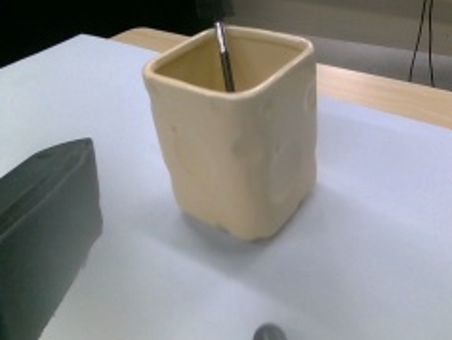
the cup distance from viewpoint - 21 centimetres
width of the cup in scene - 9 centimetres
